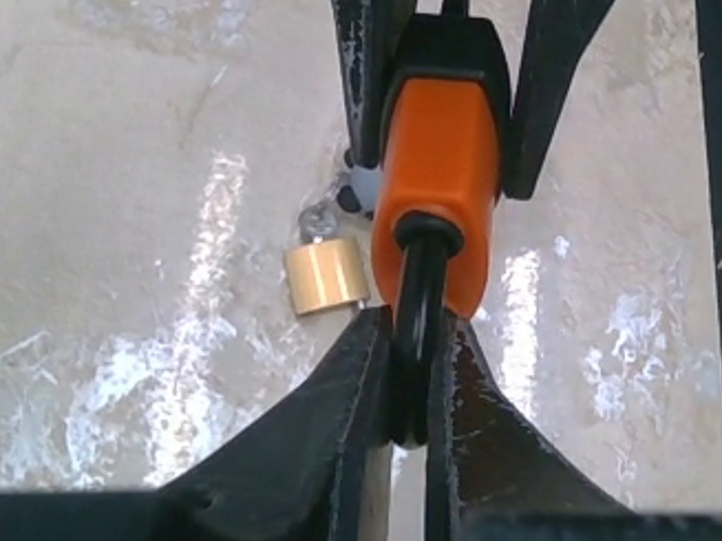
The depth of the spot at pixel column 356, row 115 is 16 centimeters.
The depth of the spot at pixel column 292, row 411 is 10 centimeters.
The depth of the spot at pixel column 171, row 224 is 35 centimeters.
